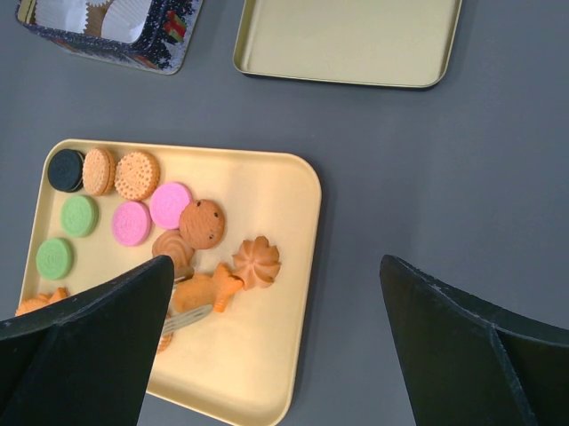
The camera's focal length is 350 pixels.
Query: The brown round cookie located at <202, 217>: left or right of the hand?
Result: Left.
Query: By how much, and which way, is the tan cookie located at <137, 177> off to the side of the gripper?
Result: 135 mm to the left.
Query: After going 210 mm forward, am I still short of the brown round cookie located at <202, 217>?
Result: No.
